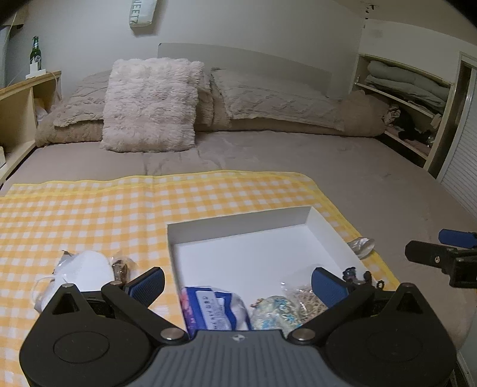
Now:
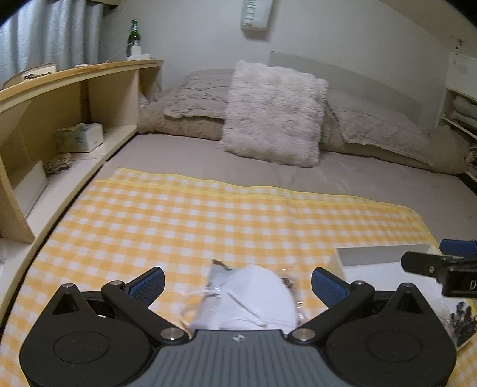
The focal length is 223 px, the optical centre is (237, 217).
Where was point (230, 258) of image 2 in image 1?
[80, 248]
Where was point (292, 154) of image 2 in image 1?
[163, 140]
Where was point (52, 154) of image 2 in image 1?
out of view
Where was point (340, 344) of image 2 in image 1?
on the gripper
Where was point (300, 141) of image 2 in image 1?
[170, 126]
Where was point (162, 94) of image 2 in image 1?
[57, 105]
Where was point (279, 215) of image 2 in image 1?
[134, 201]
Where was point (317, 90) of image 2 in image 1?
[188, 73]
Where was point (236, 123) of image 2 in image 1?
[112, 121]
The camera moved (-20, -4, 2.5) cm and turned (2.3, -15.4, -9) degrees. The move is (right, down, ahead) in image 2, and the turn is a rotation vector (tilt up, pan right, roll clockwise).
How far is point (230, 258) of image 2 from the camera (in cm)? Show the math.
Match in image 1: (80, 248)
Lens distortion: too large to triangulate
Depth: about 40.2 cm
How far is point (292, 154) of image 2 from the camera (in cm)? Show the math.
Match in image 1: (163, 140)
Lens distortion: too large to triangulate
Depth: about 71.7 cm
